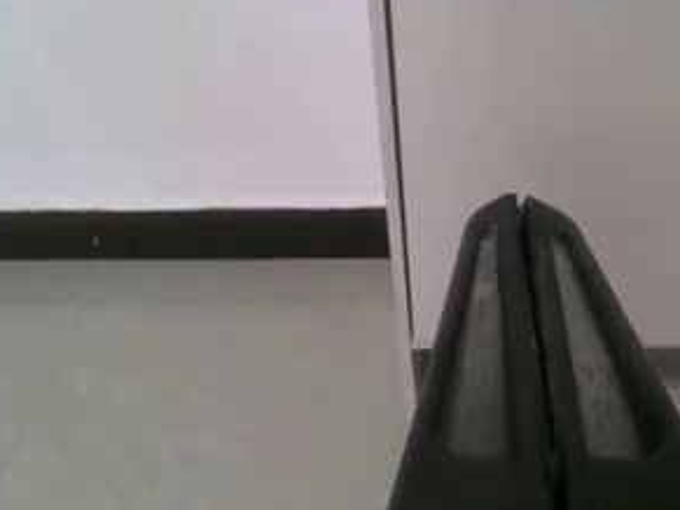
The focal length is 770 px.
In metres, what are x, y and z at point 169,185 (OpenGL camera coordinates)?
(-0.201, 0.082, -0.951)

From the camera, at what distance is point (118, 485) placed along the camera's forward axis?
791mm

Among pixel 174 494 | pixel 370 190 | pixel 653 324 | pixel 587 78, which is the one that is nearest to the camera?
pixel 587 78

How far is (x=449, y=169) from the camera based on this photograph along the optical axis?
21.51 inches

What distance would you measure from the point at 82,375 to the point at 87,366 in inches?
0.48

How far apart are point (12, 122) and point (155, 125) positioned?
16.1 cm

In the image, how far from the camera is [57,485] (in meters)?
0.800

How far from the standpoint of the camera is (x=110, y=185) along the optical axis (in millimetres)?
961

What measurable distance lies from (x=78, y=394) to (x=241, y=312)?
19.4cm

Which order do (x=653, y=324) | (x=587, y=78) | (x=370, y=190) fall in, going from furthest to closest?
(x=370, y=190) → (x=653, y=324) → (x=587, y=78)

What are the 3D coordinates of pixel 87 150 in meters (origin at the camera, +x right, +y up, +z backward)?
(-0.288, 0.120, -0.933)

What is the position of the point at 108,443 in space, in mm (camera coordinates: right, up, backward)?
(-235, -194, -826)

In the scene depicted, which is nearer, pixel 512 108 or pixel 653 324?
pixel 512 108

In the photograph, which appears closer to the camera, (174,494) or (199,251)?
(174,494)

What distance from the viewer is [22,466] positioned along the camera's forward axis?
32.31 inches

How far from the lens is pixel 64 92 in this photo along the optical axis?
0.886 meters

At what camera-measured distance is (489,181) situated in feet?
1.799

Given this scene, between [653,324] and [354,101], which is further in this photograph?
[354,101]

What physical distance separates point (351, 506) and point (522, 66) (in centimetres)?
45.8

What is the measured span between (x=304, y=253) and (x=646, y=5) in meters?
0.599

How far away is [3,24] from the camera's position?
2.771 ft

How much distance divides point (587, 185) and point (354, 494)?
0.391m

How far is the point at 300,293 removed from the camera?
944mm
